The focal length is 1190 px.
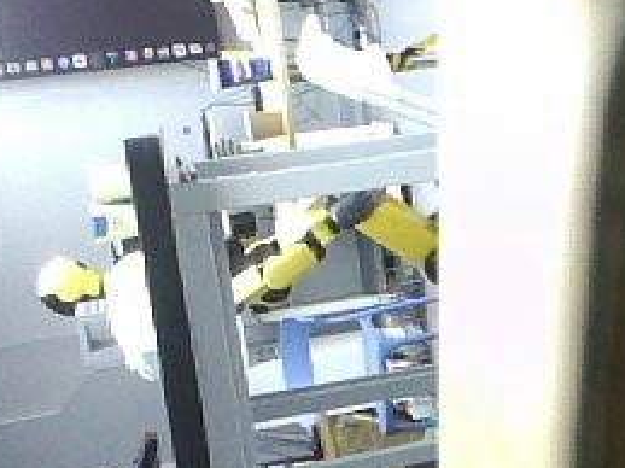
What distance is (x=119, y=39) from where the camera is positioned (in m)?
4.929

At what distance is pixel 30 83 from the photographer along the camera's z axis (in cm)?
498.1

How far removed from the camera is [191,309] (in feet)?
5.356

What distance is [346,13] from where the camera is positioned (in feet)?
16.175

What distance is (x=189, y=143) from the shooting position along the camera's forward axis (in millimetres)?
5101

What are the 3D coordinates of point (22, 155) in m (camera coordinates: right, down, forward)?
(-1.156, -0.314, 5.031)

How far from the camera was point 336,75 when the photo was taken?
11.295 ft

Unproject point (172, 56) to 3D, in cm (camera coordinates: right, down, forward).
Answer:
(-55.7, -71.7, 496.4)

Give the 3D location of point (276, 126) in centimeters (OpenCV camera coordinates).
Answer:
(-13.5, -41.2, 463.2)

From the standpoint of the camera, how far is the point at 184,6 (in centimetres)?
494.4

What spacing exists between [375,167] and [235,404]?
384mm

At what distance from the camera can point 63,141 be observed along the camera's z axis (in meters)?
5.041

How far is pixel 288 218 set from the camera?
394.0 cm
